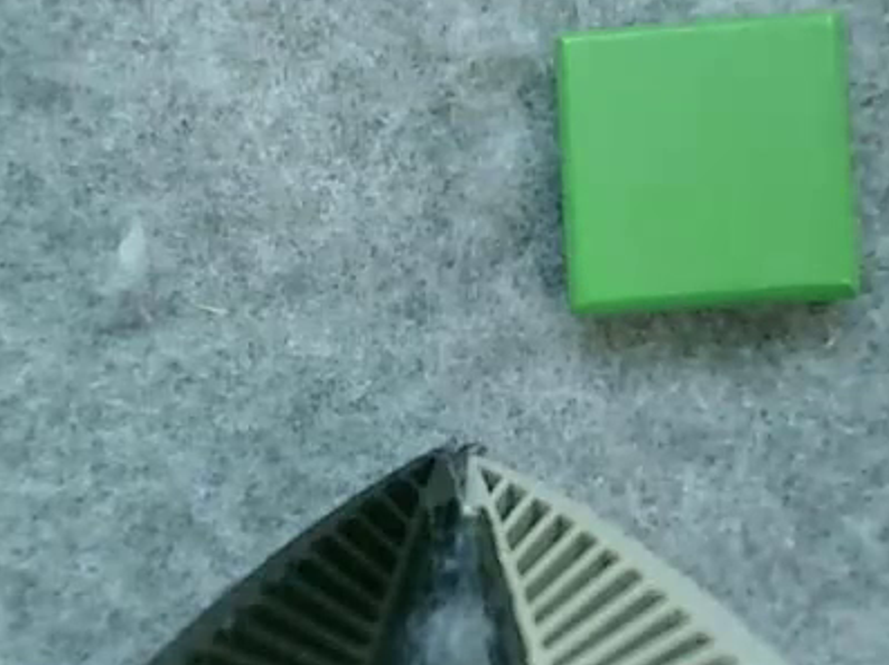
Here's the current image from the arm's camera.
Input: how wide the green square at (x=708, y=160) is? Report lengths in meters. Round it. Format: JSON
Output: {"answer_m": 0.03}
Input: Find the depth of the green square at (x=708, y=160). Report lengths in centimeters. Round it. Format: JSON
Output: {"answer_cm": 12}
